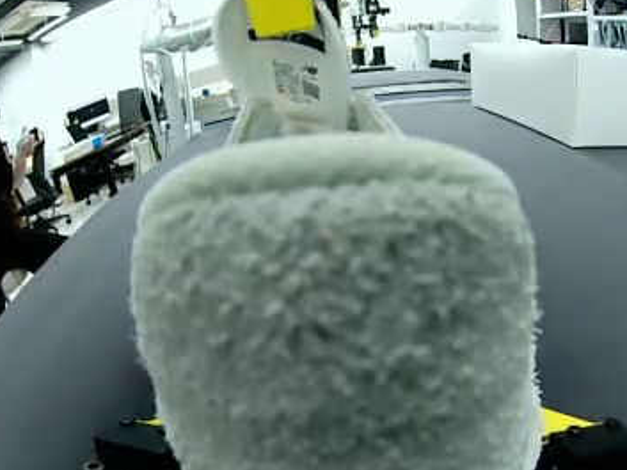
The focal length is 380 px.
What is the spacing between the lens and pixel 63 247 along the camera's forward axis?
0.394m

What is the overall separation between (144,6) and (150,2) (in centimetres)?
8.6

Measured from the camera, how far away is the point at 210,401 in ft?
0.162

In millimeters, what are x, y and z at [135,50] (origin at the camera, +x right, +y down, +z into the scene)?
(-2455, -2482, 4175)

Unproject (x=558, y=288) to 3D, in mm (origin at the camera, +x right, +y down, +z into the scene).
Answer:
(137, 28, 176)

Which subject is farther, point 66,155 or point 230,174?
point 66,155

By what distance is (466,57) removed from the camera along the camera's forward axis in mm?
3148

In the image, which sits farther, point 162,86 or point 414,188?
point 162,86

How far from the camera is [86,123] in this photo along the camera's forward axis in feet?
14.552

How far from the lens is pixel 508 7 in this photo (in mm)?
3600

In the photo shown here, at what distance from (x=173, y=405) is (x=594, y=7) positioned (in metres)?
4.450

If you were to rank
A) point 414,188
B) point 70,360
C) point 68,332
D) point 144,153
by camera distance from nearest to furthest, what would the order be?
point 414,188
point 70,360
point 68,332
point 144,153

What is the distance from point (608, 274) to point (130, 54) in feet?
17.847

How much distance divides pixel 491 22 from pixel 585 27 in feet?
3.917

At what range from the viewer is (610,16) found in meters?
2.293

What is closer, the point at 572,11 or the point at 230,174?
the point at 230,174

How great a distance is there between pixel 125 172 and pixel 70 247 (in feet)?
13.330

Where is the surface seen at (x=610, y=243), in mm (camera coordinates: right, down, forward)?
(205, 2, 201)

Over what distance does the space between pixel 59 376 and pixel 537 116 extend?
0.641 metres

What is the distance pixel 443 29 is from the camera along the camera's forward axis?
343.6 centimetres

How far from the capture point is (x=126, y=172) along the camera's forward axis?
12.969 feet

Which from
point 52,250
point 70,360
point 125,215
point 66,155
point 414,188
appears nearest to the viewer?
point 414,188

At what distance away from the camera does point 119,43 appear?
4109 mm
